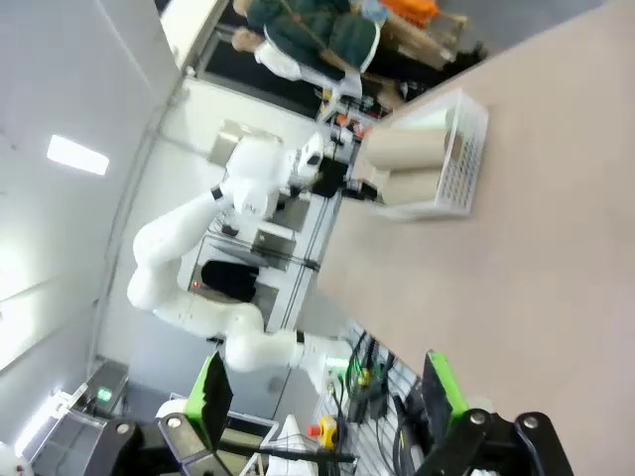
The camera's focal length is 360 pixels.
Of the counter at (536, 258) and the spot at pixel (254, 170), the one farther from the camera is the spot at pixel (254, 170).
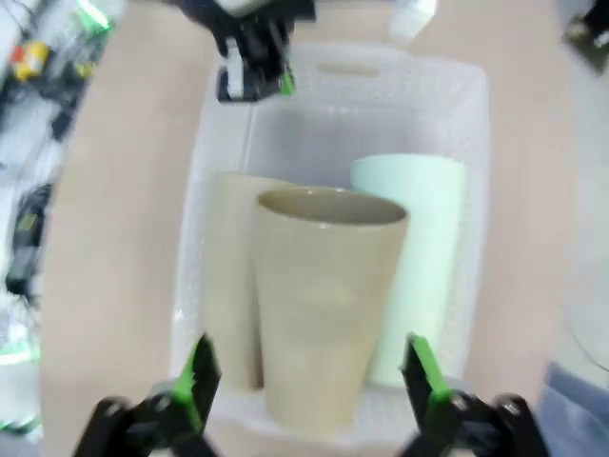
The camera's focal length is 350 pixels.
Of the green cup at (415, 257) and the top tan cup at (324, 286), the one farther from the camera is the green cup.
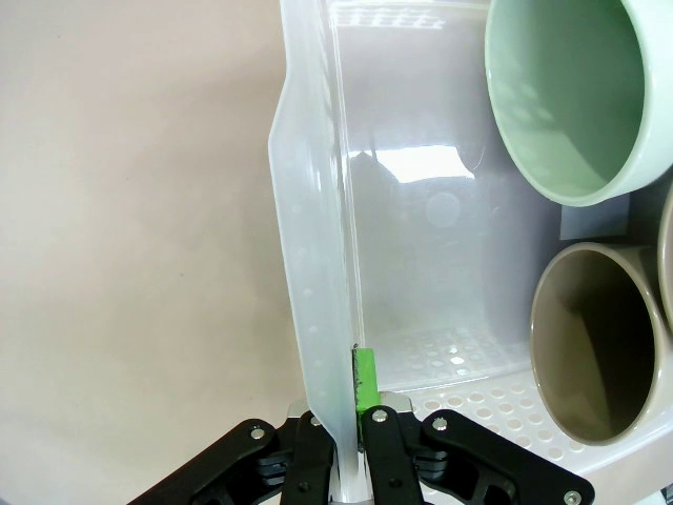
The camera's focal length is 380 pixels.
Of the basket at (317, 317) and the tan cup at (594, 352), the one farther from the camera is the tan cup.
